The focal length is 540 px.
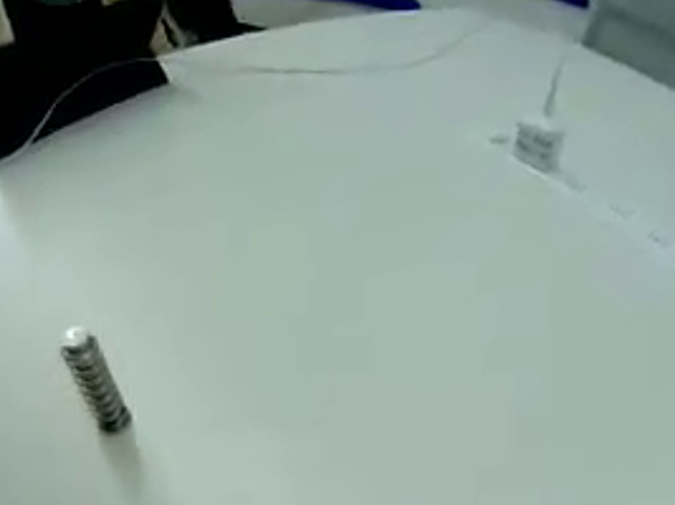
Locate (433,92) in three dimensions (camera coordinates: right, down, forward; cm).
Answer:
(11.1, -18.2, 57.3)

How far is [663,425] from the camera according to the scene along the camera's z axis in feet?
0.764

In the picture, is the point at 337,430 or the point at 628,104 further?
the point at 628,104

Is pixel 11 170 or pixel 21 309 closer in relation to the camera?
pixel 21 309

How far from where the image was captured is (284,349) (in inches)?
10.24

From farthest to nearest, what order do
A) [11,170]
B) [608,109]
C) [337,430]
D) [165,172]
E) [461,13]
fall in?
1. [461,13]
2. [608,109]
3. [11,170]
4. [165,172]
5. [337,430]

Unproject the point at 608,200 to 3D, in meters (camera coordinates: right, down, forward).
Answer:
(0.229, -0.055, 0.409)

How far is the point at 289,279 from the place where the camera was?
0.997 feet

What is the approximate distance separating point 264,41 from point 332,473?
684 mm

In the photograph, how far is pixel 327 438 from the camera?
22.0cm

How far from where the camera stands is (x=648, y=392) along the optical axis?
249mm

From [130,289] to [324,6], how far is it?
125.32 inches

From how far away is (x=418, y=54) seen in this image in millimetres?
701

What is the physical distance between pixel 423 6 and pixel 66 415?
2.753 m

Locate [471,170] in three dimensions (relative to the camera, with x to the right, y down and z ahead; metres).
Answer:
(0.109, -0.070, 0.423)

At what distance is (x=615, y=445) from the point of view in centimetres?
22.2

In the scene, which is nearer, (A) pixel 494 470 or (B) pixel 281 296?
(A) pixel 494 470

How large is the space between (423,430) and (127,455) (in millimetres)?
133

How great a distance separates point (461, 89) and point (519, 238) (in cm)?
29.5

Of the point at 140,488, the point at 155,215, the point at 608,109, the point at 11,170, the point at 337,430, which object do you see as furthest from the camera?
the point at 608,109

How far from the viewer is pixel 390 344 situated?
0.266 m

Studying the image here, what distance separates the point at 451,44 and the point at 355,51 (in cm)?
17.3

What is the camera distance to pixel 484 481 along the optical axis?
0.206 metres
